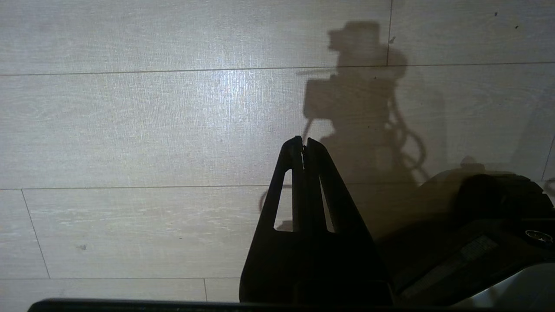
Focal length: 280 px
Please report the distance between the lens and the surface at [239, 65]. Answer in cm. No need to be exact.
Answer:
43 cm.
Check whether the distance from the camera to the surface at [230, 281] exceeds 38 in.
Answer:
No.
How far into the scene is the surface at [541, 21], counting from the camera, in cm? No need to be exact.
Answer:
41 cm.
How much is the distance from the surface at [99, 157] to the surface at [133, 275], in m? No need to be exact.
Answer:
0.25 m.
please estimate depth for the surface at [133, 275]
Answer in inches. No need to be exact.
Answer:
22 in.
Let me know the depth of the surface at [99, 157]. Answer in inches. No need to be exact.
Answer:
19 in.
